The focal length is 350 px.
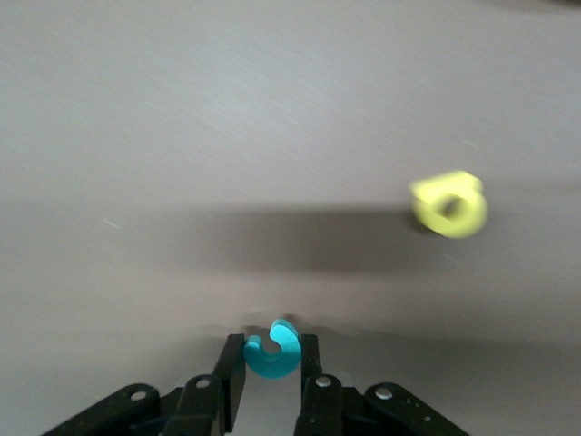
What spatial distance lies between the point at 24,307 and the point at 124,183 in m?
0.08

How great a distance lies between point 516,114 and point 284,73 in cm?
10.1

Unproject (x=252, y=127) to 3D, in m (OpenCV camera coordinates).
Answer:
(-0.018, -0.042, 0.155)

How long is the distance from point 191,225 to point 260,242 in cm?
3.3

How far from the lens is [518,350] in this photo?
16.4cm

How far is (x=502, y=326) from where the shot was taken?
0.535 ft

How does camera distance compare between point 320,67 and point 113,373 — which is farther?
point 113,373

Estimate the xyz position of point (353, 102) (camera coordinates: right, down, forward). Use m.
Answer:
(0.026, -0.052, 0.151)

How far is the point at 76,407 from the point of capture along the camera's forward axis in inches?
7.17

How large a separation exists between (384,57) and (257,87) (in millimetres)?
55

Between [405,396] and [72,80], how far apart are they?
0.18m

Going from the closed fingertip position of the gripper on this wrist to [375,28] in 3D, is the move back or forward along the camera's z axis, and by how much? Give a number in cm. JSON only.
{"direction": "back", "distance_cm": 1.8}

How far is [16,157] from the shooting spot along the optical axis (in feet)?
0.54

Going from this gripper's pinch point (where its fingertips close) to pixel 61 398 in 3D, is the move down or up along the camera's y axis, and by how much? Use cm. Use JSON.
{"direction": "down", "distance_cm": 3.0}

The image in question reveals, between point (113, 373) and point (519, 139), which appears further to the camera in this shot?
point (113, 373)

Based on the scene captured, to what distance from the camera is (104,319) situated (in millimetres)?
173

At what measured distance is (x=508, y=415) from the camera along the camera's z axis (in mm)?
170

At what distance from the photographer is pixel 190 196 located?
0.16 meters

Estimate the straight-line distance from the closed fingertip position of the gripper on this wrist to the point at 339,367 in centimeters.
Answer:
3.5

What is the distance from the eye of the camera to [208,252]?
0.542 ft

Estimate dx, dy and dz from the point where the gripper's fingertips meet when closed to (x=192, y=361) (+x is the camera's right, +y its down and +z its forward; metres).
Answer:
(-0.040, 0.007, 0.010)

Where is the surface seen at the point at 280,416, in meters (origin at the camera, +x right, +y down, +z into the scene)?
(-0.006, 0.098, 0.176)

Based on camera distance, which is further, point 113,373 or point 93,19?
point 113,373

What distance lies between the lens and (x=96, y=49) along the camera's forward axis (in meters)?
0.15

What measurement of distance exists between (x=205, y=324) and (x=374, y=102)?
0.424 ft
